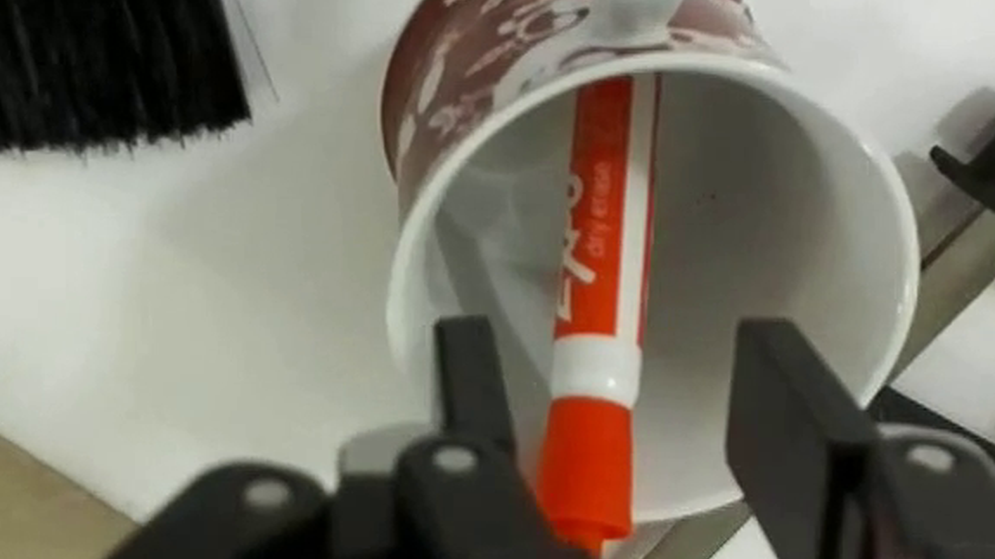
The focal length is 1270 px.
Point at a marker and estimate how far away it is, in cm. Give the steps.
Pixel: (613, 130)
Opposite edges: (556, 313), (641, 318)
Size in pixels = sqrt((641 - 556)**2 + (318 - 313)**2) = 85 px
Actual size ~ 1.4 cm
Distance from the camera = focal length * actual size / size in pixels = 1270 * 1.4 / 85 = 20.9 cm
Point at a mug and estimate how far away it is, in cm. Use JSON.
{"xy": [589, 0], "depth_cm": 21.6}
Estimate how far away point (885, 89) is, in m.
0.30
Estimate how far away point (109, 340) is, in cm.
32.3
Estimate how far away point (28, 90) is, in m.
0.28
